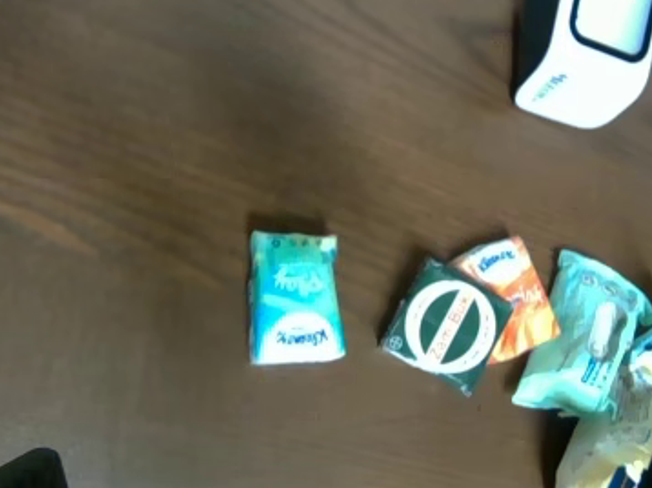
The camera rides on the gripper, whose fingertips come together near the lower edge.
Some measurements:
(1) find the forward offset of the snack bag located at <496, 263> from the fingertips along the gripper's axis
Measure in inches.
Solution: 11.1 inches
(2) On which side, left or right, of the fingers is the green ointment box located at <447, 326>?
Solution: Right
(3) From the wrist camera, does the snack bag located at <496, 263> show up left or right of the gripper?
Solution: Right
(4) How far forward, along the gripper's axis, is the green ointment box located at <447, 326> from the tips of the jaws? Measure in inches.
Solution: 9.3 inches
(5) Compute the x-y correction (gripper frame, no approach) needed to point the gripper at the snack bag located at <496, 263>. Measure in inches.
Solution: Right by 3.8 inches, down by 3.6 inches
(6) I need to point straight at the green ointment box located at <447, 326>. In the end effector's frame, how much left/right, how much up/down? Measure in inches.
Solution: Right by 2.3 inches, down by 4.4 inches
